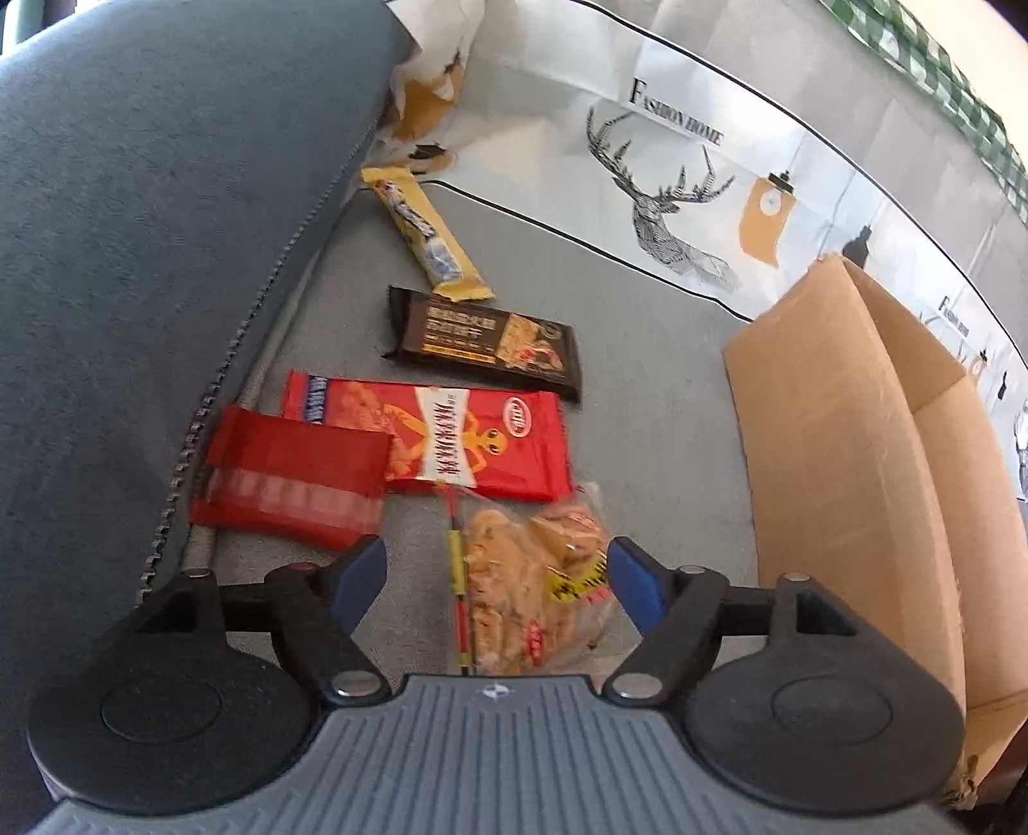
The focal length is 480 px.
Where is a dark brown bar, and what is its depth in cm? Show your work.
Pixel: (486, 341)
Edge pixels: (390, 323), (580, 366)
Size in the image = √((580 - 390)² + (366 - 323)²) = 195 px
True size ≈ 11.0 cm
Depth = focal length · true size / size in the image = 480 · 11.0 / 195 = 27.1 cm
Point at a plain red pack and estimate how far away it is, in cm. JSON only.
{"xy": [290, 479], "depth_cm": 18.3}
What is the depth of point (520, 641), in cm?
15.9
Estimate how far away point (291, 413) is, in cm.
20.7
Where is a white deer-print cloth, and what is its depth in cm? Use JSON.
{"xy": [676, 194], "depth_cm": 45.3}
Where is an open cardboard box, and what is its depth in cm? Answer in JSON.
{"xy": [855, 463], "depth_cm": 21.0}
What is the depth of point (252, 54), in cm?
12.8
